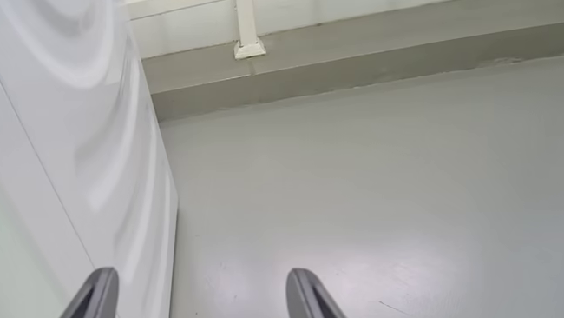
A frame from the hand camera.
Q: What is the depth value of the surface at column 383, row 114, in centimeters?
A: 89.4 cm
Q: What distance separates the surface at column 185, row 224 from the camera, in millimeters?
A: 684 mm
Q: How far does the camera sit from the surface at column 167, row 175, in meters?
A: 0.657 m
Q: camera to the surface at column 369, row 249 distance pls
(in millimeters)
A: 616 mm
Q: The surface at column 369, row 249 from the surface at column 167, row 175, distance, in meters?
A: 0.316 m
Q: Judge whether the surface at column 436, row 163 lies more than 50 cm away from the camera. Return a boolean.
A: True
